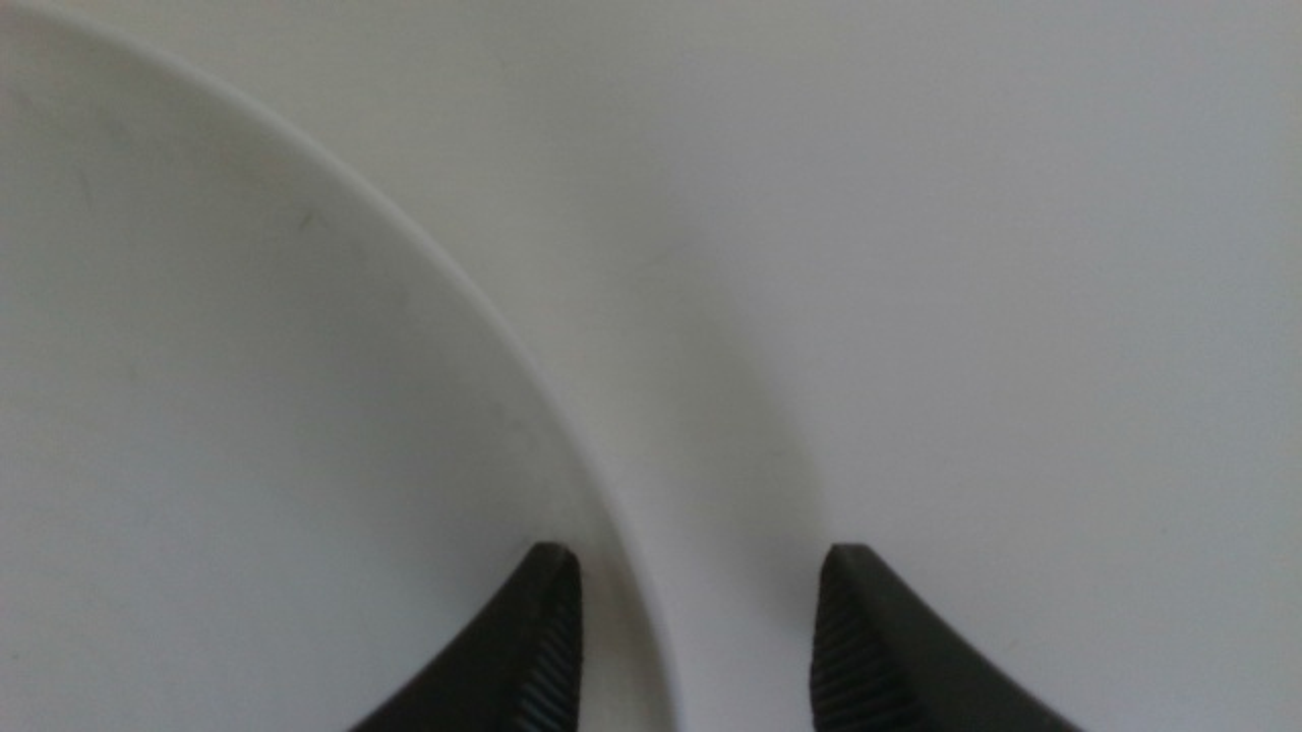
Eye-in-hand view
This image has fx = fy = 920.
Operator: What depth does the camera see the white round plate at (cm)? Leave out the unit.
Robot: 12.6
